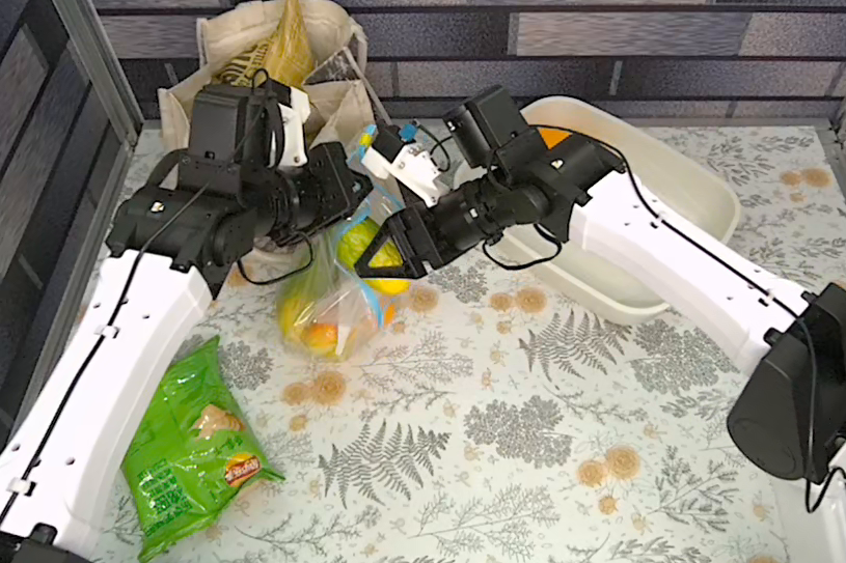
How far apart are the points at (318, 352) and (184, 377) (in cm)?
18.0
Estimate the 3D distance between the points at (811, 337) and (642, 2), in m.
0.667
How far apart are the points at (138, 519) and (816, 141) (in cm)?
110.0
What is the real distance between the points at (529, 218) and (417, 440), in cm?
40.4
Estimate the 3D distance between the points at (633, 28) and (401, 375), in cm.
61.7
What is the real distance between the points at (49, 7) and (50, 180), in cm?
24.3
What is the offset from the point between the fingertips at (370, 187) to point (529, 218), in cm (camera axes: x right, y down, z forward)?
14.9, 2.7, -13.8
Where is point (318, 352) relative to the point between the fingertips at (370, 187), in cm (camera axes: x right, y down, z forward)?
-6.7, 18.5, 7.7
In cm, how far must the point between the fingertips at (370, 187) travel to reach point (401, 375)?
30.3
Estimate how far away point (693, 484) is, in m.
0.870
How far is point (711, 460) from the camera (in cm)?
88.9
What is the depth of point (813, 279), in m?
1.048
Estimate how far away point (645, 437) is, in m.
0.905
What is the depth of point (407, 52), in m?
1.180
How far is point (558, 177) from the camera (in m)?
0.615
